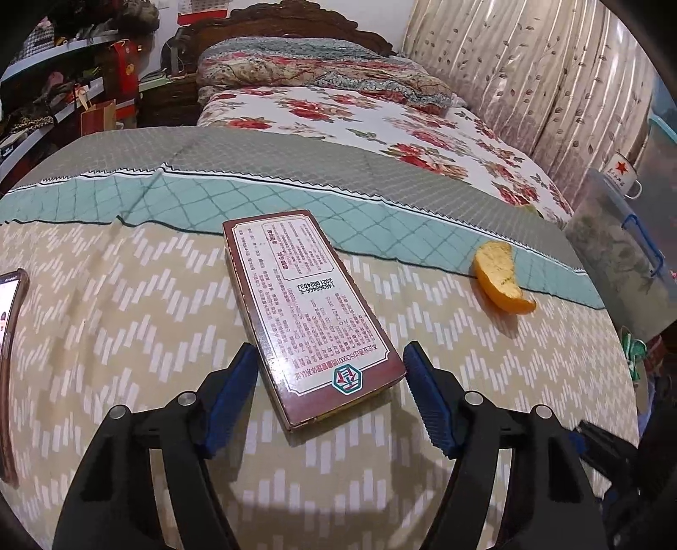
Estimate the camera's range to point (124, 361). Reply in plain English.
Looking through the camera, point (124, 361) is about 0.101 m away.
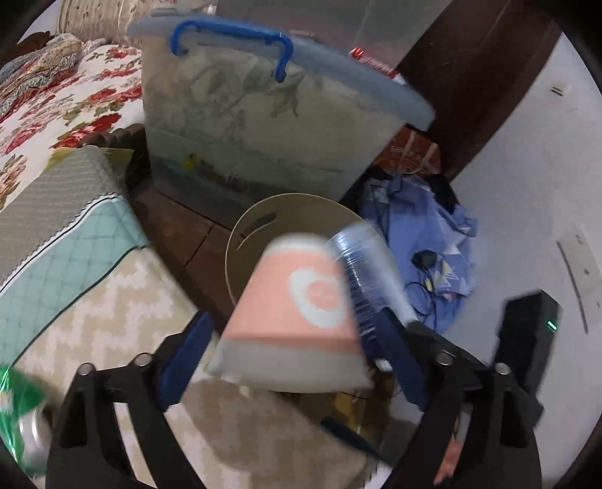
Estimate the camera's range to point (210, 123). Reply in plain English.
Looking through the camera, point (210, 123) is about 0.271 m away.
